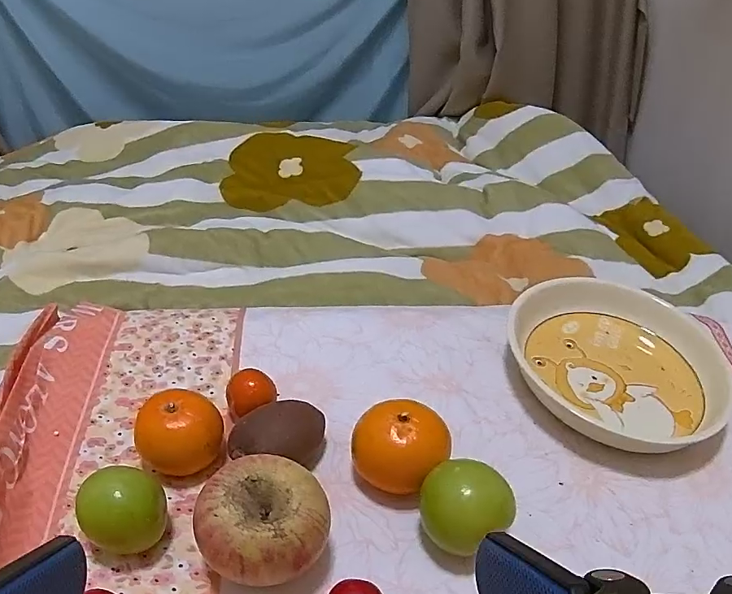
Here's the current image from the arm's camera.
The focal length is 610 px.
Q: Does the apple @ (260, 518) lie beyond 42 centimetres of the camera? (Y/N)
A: N.
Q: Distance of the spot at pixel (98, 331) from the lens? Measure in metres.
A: 0.490
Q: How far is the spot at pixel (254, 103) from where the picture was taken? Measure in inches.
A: 62.7
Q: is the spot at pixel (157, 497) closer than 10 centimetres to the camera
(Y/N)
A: N.
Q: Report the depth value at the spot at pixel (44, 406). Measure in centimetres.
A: 41.0
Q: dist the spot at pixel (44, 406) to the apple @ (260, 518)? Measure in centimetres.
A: 23.2
